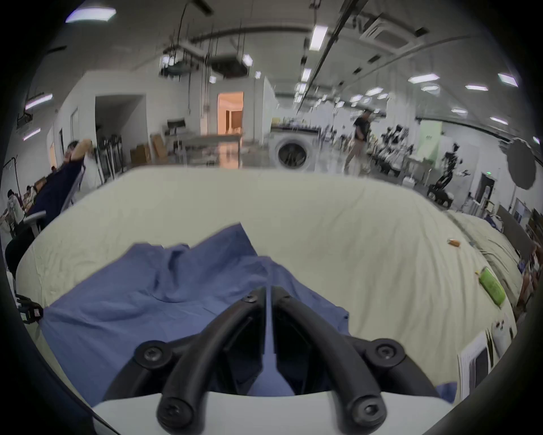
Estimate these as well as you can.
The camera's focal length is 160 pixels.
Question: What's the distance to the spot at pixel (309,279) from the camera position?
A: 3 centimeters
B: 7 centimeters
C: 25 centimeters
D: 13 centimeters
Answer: C

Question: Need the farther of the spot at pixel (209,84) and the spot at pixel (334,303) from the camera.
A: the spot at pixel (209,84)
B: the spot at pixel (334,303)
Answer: A

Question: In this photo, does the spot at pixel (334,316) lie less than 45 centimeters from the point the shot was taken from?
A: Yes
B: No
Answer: A

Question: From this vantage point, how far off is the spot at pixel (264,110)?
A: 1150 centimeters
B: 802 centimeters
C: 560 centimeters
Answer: C

